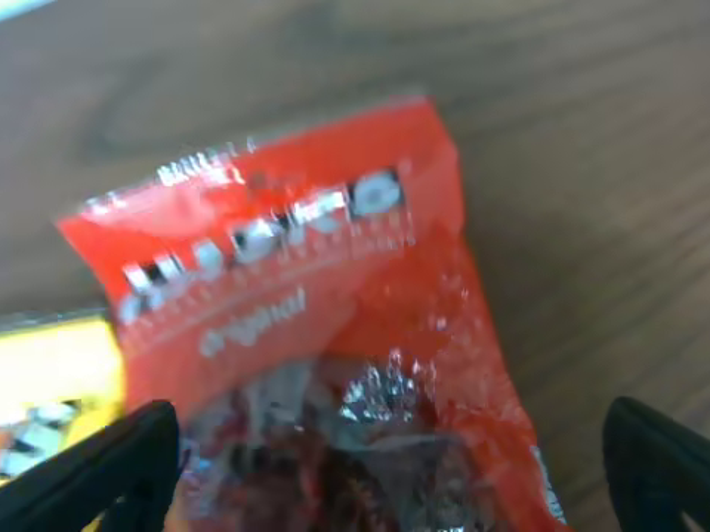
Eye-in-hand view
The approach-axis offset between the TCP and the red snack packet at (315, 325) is 0.024 meters.
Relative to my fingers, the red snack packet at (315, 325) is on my left.
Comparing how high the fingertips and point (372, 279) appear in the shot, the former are lower.
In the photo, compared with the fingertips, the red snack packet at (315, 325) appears higher.
